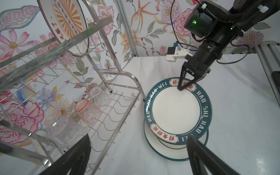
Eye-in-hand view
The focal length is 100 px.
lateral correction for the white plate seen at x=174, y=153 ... right by 0.11 meters
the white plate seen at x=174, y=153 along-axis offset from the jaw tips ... 0.11 meters
